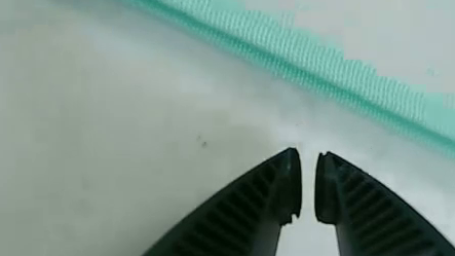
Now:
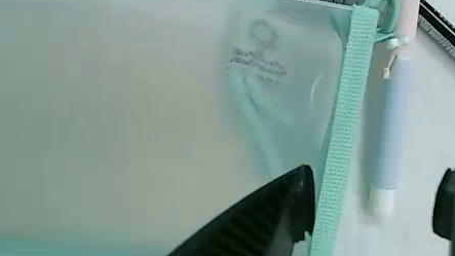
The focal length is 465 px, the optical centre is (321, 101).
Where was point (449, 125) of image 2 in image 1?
out of view
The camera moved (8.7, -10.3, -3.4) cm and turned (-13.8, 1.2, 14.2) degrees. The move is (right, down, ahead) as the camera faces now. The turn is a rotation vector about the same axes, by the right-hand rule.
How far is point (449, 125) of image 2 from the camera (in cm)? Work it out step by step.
In image 1: out of view, so can't triangulate
Depth ≈ 22.2 cm
